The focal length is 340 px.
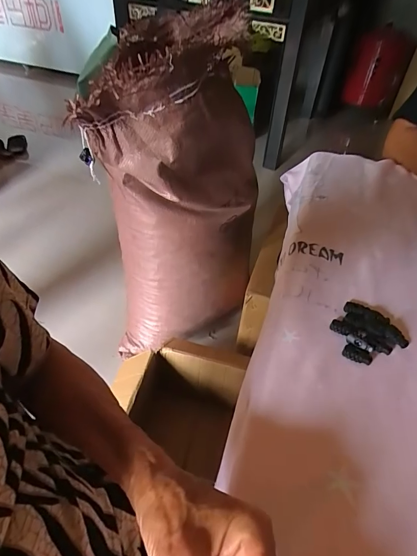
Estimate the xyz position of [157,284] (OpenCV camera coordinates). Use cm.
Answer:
(-11.5, 1.4, 78.4)

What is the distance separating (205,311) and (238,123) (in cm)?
46.1

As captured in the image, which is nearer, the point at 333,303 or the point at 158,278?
the point at 333,303

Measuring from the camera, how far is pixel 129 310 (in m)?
0.906

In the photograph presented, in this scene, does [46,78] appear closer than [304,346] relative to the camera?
No

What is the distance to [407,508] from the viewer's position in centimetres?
26.6

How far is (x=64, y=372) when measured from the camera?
35.3 centimetres

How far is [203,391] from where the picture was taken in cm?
82.0

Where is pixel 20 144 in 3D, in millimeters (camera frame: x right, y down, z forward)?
(-856, -606, 1571)

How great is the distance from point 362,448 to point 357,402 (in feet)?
0.141

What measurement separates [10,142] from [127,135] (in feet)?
4.576

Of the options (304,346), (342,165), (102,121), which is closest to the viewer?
(304,346)

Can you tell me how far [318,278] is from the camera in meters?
0.448

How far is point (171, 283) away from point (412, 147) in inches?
24.54

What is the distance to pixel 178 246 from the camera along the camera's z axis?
713mm

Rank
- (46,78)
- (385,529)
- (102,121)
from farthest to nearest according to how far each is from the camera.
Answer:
(46,78)
(102,121)
(385,529)

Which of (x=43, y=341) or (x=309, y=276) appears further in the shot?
(x=309, y=276)

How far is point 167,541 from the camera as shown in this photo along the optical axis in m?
0.194

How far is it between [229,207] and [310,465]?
1.773 feet

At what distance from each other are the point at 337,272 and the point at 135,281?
49.2 centimetres

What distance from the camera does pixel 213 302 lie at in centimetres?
87.4

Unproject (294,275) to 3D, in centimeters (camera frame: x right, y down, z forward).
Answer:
(11.4, -0.4, 45.3)

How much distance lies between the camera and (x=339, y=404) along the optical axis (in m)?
0.324
